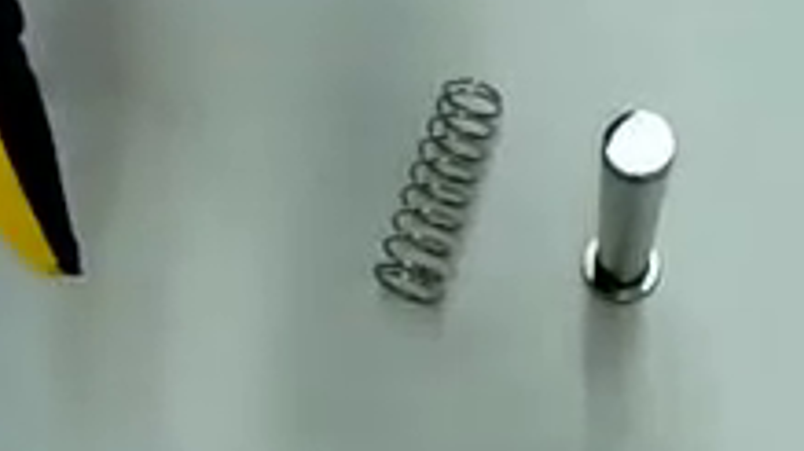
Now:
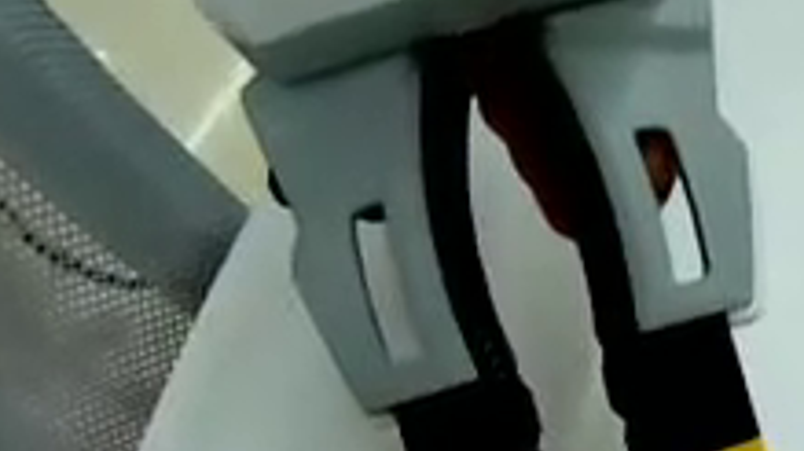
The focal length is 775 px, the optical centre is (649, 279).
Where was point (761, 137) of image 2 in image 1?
out of view
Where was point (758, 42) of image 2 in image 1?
out of view
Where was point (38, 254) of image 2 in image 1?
out of view
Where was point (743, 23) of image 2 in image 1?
out of view
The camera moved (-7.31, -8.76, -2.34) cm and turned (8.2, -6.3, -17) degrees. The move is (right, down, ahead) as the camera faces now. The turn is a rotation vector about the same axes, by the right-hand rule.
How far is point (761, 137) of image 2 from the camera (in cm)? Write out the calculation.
Match in image 1: out of view, so can't triangulate
Estimated depth ≈ 27.2 cm
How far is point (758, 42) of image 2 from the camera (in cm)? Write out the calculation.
Match in image 1: out of view, so can't triangulate
Estimated depth ≈ 29.4 cm
